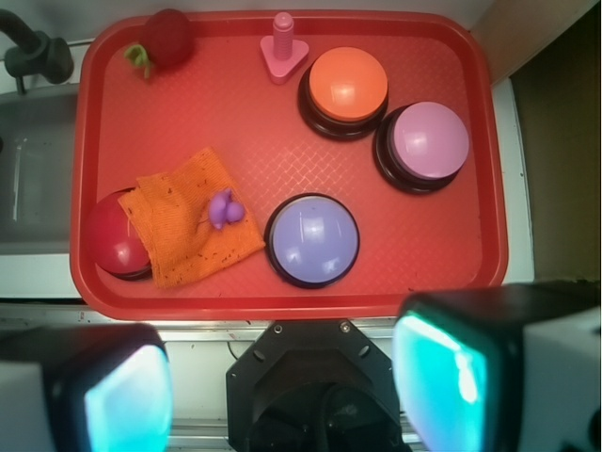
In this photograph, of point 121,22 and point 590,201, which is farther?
point 121,22

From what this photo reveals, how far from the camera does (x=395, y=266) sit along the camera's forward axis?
0.952ft

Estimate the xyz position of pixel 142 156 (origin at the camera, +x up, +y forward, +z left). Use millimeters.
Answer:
(71, 293, 137)

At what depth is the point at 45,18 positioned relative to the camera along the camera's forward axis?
0.280 m

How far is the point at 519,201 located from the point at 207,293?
321mm

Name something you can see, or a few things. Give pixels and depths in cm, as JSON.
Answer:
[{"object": "purple button", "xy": [312, 238], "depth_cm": 25.5}, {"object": "red tray", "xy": [283, 123], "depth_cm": 29.8}, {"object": "folded orange cloth", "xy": [187, 220], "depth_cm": 24.7}]

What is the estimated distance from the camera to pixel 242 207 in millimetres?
267

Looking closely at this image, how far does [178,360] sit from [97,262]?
112 mm

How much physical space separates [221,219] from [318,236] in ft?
0.265

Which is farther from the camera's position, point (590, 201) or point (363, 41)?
point (363, 41)

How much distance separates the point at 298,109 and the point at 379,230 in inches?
5.48

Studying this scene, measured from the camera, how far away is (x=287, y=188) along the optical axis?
29.3 cm

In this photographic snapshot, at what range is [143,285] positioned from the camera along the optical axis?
280 millimetres

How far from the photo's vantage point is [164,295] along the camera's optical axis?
281 millimetres

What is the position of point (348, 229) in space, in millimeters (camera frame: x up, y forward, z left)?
(1, 260, -52)

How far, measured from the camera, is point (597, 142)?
0.229m

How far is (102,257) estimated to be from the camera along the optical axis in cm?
24.6
